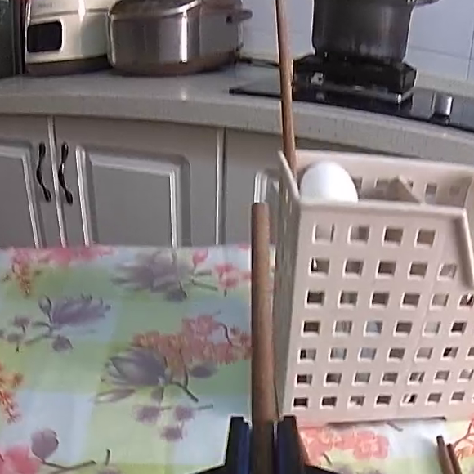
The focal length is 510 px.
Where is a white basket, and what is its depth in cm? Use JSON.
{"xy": [390, 323], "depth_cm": 26.1}
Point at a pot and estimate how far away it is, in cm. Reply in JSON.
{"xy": [358, 17], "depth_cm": 78.2}
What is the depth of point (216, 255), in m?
0.488
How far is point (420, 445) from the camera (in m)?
0.295
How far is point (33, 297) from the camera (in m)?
0.409
